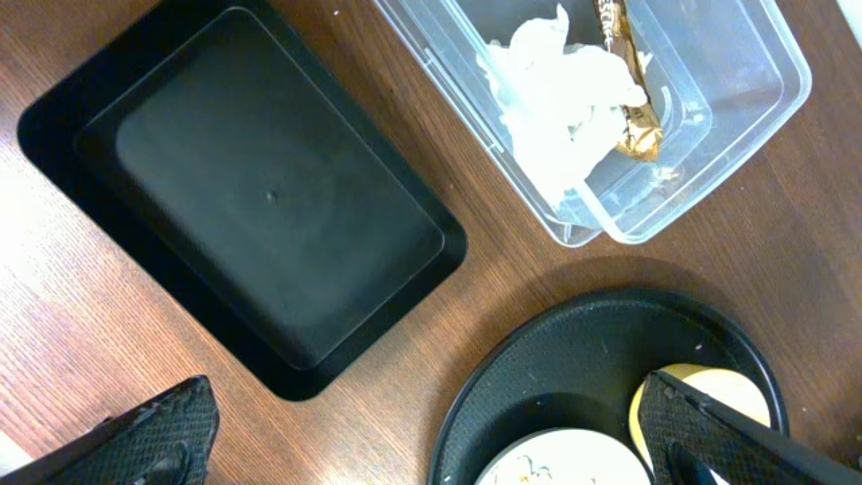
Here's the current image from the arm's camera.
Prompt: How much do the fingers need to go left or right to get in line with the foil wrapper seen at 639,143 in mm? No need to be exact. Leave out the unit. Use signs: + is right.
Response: 174

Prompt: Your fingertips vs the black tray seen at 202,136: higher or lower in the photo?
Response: lower

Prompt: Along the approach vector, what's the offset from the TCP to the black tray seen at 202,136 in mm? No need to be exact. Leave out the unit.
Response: 264

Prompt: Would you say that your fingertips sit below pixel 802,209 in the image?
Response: yes

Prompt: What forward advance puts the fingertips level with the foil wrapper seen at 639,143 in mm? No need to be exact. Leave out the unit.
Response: 296

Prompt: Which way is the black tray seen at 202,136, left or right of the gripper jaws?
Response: left

